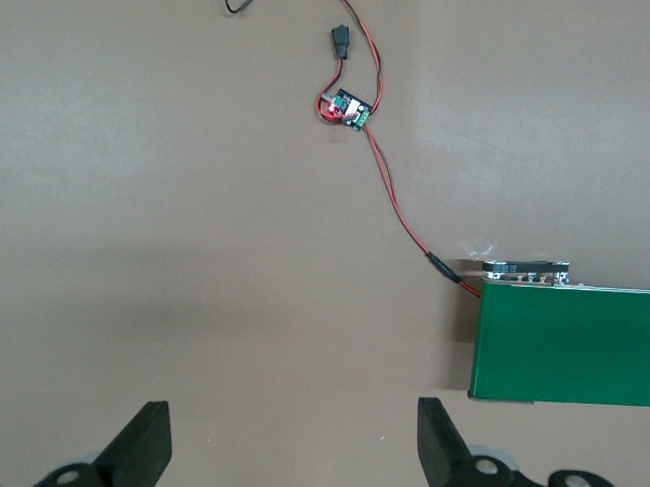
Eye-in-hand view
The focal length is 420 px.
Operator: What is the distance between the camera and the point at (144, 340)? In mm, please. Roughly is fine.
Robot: approximately 577 millimetres
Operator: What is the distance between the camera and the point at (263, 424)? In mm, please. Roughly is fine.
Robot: approximately 597 millimetres
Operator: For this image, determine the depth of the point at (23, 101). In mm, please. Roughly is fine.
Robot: approximately 535 millimetres
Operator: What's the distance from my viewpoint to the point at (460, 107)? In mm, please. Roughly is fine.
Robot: approximately 547 millimetres
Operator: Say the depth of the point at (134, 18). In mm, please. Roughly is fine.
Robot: approximately 526 millimetres
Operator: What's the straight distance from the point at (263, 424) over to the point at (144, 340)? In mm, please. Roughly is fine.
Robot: approximately 207 millimetres
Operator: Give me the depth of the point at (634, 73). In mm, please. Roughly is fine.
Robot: approximately 546 millimetres
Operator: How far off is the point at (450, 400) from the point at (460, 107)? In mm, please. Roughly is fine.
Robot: approximately 407 millimetres
